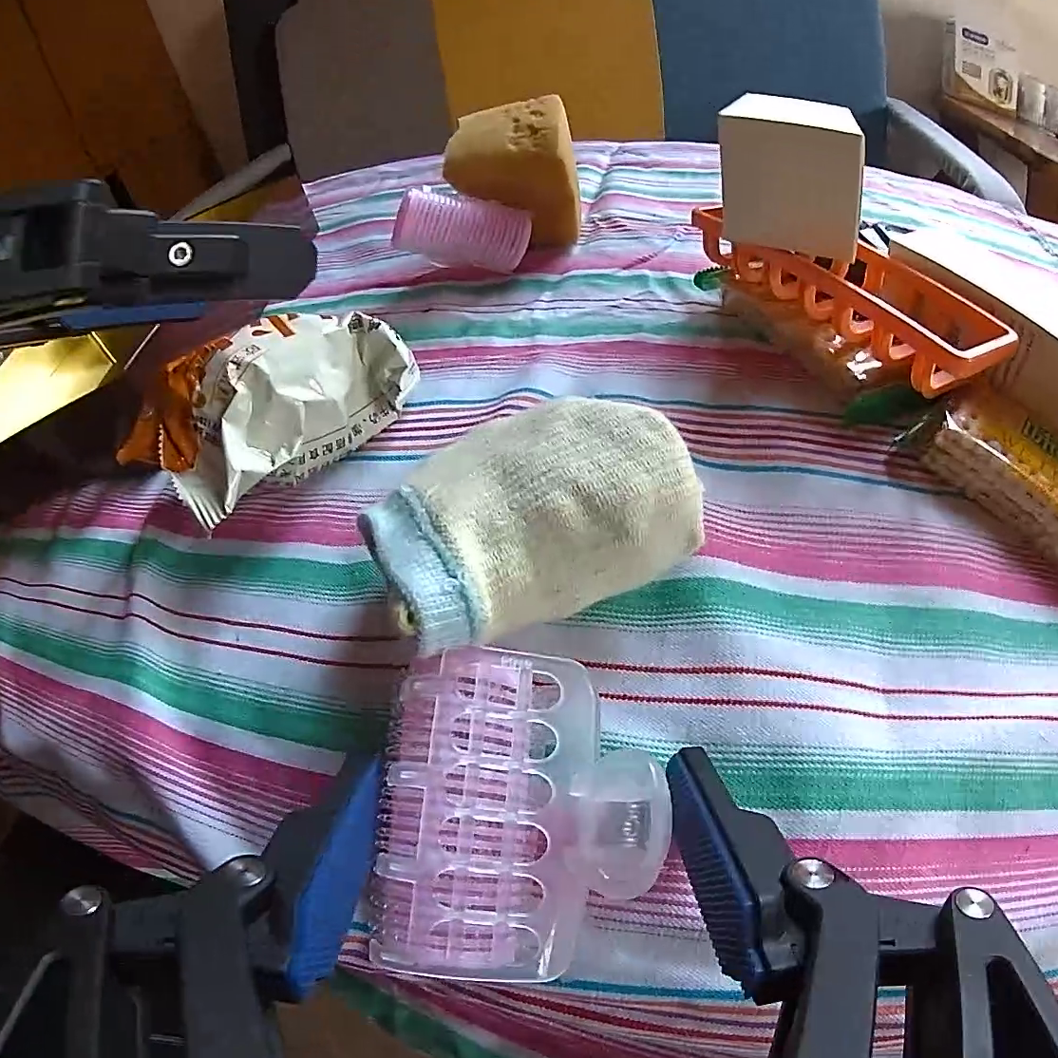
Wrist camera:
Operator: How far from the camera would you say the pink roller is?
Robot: 22.8 cm.
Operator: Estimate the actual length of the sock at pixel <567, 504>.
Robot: 6.8 cm.
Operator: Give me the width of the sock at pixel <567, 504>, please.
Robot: 4.8 cm.
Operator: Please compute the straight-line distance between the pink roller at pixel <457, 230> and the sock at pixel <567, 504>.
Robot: 19.1 cm.
